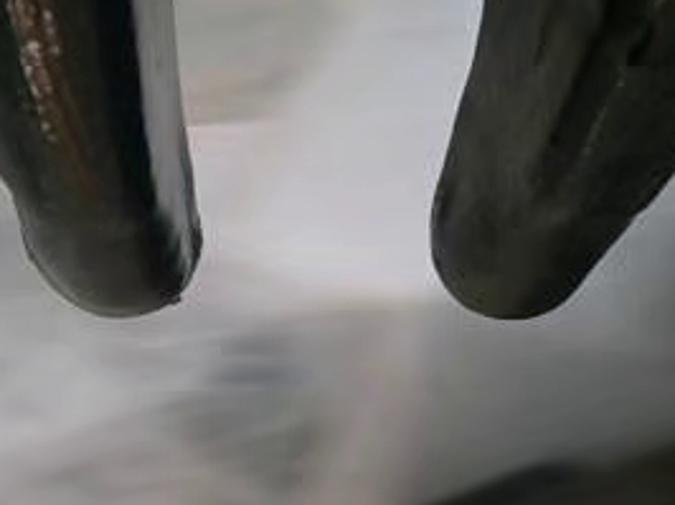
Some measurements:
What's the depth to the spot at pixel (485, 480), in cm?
71.4 cm
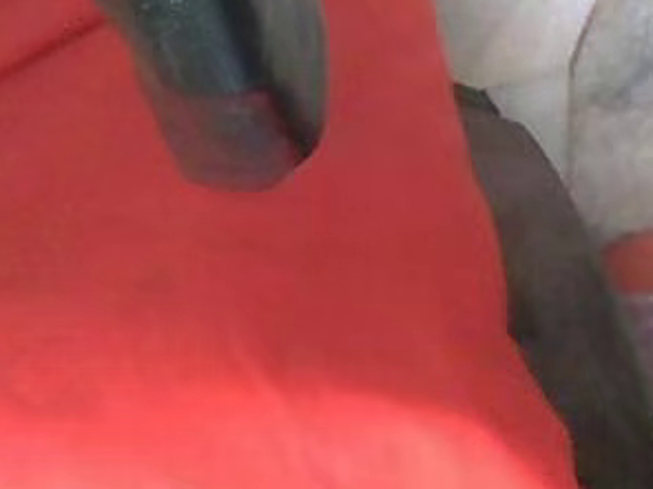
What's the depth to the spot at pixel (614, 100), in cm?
72.6 cm
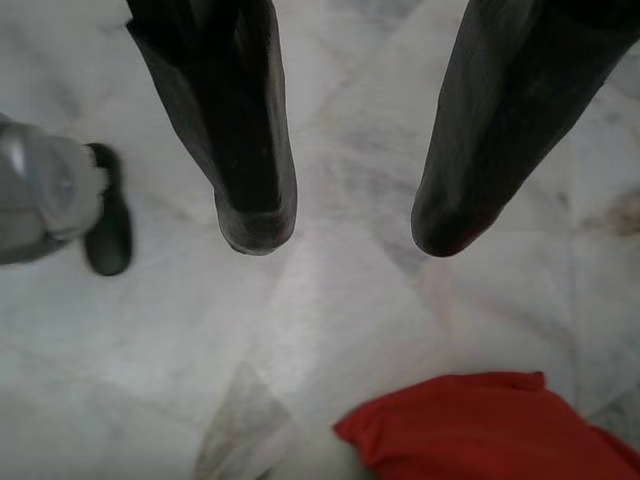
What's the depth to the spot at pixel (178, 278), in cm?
60.3 cm
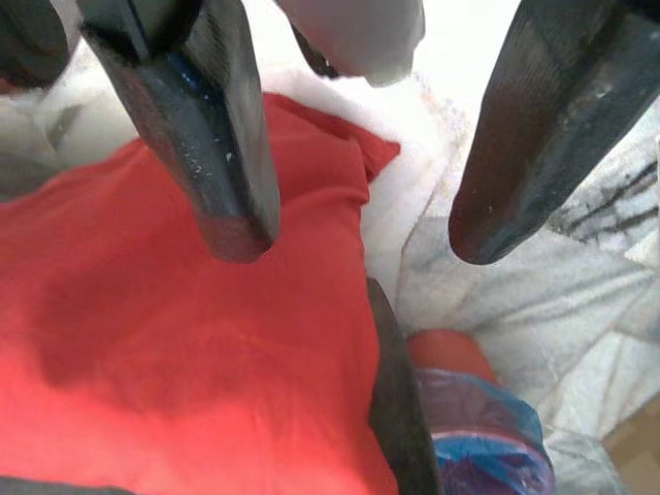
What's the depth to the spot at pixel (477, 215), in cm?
8.8 cm
